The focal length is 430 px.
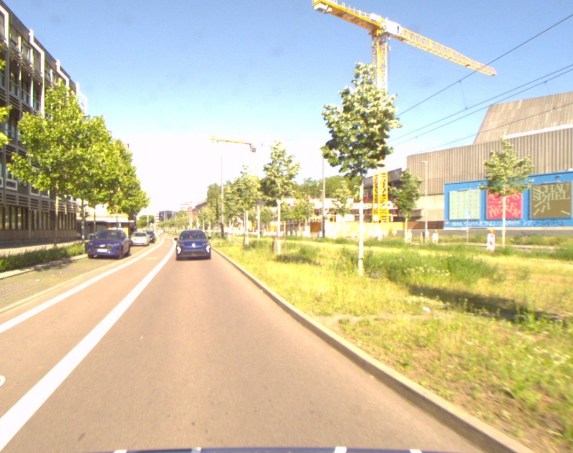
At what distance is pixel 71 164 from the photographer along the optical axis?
20113 mm

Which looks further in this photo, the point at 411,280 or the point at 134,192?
the point at 134,192

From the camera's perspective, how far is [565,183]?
6036 centimetres

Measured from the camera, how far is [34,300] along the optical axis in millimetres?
9453

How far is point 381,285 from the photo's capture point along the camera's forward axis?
11288 millimetres

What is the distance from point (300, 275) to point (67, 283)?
24.3ft

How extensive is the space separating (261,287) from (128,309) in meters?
3.82

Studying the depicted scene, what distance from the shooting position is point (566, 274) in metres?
14.7

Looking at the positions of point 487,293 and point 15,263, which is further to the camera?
point 15,263

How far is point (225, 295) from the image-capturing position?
10.7 metres

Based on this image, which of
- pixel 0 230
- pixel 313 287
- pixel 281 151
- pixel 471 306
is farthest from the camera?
pixel 0 230

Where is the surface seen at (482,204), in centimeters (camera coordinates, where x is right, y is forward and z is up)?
(2641, 6784, 309)

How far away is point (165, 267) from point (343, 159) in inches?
367

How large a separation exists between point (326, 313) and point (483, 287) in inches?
202

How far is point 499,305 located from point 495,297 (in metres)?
0.57

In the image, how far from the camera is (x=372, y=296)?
8.70 meters

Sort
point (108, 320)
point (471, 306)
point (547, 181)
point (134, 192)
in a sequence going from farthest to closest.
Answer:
point (547, 181), point (134, 192), point (471, 306), point (108, 320)

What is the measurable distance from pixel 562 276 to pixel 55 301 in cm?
1417

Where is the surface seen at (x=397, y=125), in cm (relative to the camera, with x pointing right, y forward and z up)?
(273, 1217, 264)

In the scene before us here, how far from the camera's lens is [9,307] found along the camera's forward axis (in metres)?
8.54

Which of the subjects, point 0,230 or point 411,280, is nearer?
point 411,280

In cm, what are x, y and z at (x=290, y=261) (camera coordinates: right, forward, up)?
(-2, 1810, -147)

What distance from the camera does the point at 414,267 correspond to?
38.8 feet
